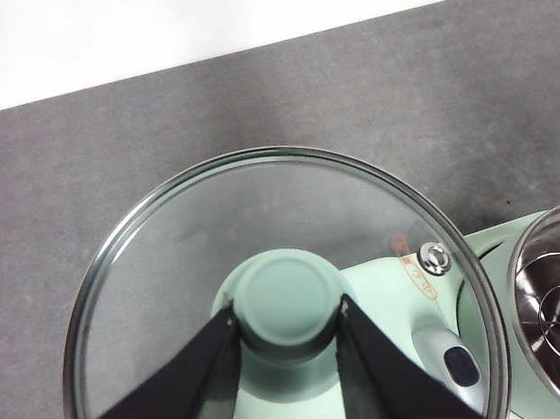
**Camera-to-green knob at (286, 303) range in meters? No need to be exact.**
Roughly 0.11 m from the viewpoint.

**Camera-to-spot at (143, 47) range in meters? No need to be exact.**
Roughly 0.46 m from the viewpoint.

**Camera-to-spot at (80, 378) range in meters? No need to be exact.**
Roughly 0.15 m from the viewpoint.

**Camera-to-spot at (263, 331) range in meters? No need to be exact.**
Roughly 0.11 m from the viewpoint.

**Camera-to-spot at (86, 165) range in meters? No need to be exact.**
Roughly 0.46 m from the viewpoint.

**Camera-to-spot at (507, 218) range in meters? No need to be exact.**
Roughly 0.43 m from the viewpoint.

